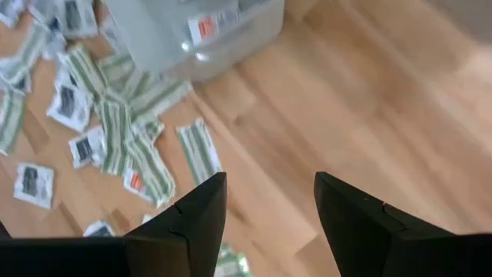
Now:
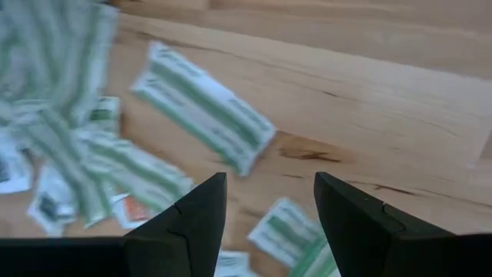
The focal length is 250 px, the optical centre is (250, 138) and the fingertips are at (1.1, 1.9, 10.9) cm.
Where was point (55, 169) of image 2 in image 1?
[104, 133]
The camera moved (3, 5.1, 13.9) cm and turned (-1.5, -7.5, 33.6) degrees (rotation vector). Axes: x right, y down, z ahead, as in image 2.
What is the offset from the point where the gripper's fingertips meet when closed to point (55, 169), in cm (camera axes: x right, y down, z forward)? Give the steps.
Same point in image 1: (104, 133)
Lens distortion: small
Corrected for the turn = (104, 133) rotated by (1.5, 7.5, -33.6) degrees = (162, 195)
Disparity in x = 162 - 55 = 107 px
Pixels from centre = 162 - 250 = -88 px
Depth = (focal length * move right - pixels from centre * move ahead) / disparity = (250 * 3 - (-88) * 13.9) / 107 = (750 - (-1223.2)) / 107 = 1973.2 / 107 = 18.4 cm
Right of the camera: about -14.6 cm
Down from the camera: about 2.3 cm
From the fingertips = (right, down, depth) - fingertips = (-14.6, 2.3, 18.4) - (1.1, 1.9, 10.9) = (-15.7, 0.4, 7.5) cm
Between the fingers? no
